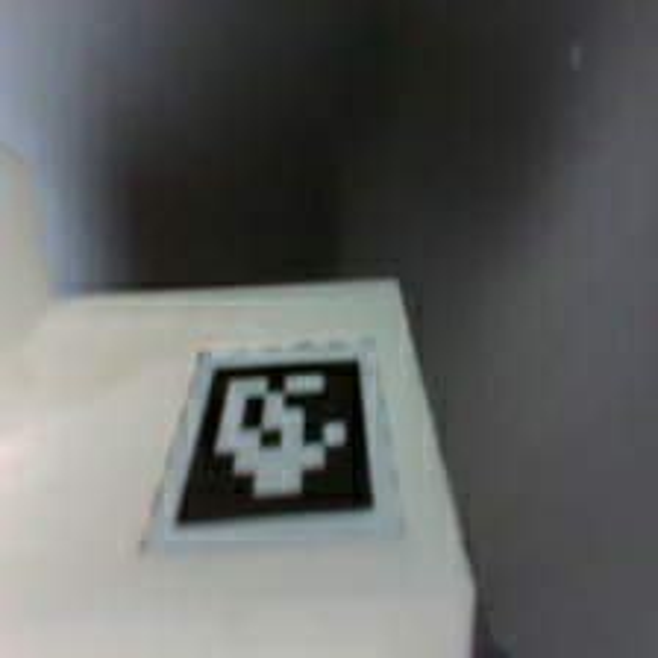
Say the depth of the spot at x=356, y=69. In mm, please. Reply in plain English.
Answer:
Maybe 103mm.
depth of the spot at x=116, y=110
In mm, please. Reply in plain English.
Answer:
105mm or so.
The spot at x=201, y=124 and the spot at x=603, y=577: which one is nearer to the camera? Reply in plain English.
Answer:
The spot at x=201, y=124 is nearer.
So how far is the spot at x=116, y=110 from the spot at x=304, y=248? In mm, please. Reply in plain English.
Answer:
Best guess: 46mm.
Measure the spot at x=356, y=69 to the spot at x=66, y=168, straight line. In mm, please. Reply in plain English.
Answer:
About 69mm apart.
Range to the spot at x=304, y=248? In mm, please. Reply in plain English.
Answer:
113mm or so.
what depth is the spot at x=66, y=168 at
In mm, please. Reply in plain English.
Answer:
Depth: 108mm.
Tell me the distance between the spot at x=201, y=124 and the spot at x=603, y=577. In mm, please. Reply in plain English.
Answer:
Straight line: 131mm.
